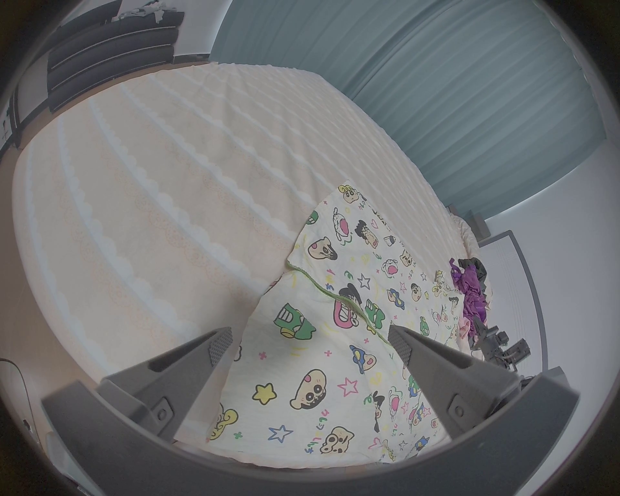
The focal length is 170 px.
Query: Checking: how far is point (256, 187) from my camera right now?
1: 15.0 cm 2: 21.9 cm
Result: 2
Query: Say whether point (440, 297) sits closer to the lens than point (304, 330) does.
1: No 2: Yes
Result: 1
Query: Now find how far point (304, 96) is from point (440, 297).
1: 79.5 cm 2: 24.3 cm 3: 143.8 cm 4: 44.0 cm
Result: 1
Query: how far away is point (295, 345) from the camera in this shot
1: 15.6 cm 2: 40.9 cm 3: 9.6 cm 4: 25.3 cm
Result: 1
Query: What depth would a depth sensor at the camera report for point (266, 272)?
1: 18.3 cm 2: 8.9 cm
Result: 1
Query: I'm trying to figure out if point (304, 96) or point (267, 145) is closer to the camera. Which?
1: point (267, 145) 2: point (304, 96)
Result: 1
